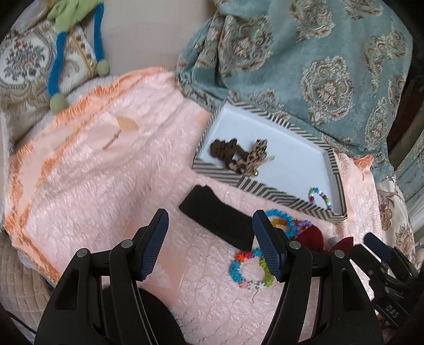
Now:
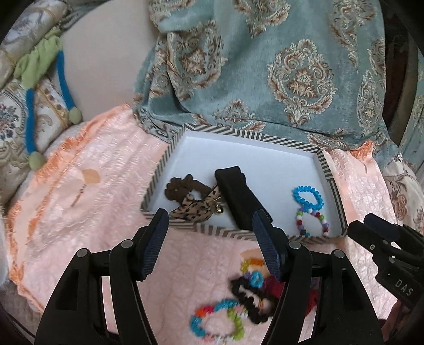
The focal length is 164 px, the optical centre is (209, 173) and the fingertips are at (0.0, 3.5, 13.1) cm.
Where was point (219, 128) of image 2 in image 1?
[255, 109]
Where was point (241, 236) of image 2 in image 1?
[273, 196]
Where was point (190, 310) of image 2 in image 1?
[230, 255]
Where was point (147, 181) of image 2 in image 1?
[190, 137]
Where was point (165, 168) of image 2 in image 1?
[210, 130]
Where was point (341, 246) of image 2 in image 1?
[340, 227]
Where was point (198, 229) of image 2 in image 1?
[241, 184]
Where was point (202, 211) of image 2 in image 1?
[243, 170]
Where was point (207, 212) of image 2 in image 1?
[247, 172]
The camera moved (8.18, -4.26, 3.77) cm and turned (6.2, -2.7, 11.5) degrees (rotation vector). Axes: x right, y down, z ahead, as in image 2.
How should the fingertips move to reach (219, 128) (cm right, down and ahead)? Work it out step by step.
In image 1: (255, 109)
Lens distortion: too large to triangulate
Estimated depth ≈ 34.9 cm
Right of the camera ≈ 2.0 cm
Down from the camera ≈ -9.9 cm
From the fingertips = (right, down, depth) - fingertips = (2.0, -9.9, 34.9) - (0.0, 3.5, 13.1) = (2.0, -13.4, 21.8) cm
Between the fingers? no
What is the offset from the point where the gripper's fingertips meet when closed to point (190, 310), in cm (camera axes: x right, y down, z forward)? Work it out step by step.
In image 1: (230, 255)
Lens distortion: too large to triangulate
Estimated depth ≈ 14.3 cm
Right of the camera ≈ -2.4 cm
Down from the camera ≈ 16.2 cm
From the fingertips = (right, down, depth) - fingertips = (-2.4, 16.2, 14.3) - (0.0, 3.5, 13.1) = (-2.4, 12.7, 1.2) cm
Between the fingers? no
